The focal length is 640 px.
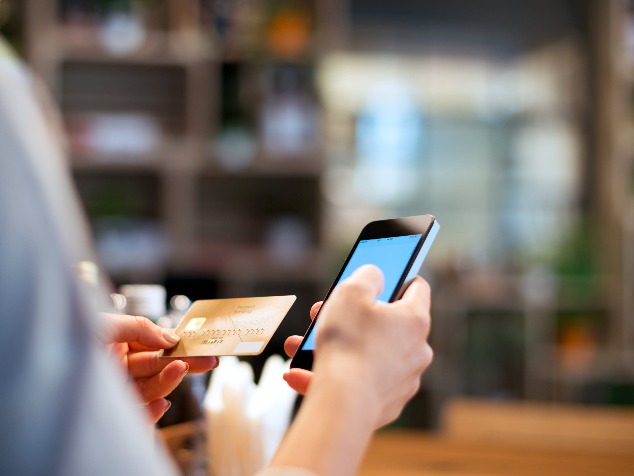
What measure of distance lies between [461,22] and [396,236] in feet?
12.4

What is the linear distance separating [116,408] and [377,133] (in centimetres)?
386

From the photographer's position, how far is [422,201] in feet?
13.5

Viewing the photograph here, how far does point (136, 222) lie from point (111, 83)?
0.69m

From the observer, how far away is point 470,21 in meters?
4.00

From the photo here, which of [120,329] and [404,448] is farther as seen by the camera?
[404,448]

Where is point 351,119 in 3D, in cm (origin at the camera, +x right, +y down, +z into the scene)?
(22, -75, 403)

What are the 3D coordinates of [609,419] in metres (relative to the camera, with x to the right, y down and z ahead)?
(0.60, 0.37, 1.30)

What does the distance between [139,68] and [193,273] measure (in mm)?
1037

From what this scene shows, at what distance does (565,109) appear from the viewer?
144 inches

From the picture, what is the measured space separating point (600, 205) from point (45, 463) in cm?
380

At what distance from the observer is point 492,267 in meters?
3.95

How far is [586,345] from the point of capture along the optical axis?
325 centimetres

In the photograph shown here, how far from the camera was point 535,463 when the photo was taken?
3.39ft

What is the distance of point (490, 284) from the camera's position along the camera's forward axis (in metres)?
3.33

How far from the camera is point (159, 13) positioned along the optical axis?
303 centimetres

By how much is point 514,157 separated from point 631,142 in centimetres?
85

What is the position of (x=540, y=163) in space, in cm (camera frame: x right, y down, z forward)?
(140, -47, 398)

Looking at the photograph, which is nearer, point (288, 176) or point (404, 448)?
point (404, 448)

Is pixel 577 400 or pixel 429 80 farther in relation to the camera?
pixel 429 80

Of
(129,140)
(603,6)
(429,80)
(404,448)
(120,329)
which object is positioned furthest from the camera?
(429,80)

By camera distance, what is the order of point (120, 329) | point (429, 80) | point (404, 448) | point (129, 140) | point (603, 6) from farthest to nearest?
point (429, 80), point (603, 6), point (129, 140), point (404, 448), point (120, 329)

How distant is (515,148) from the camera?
405 centimetres
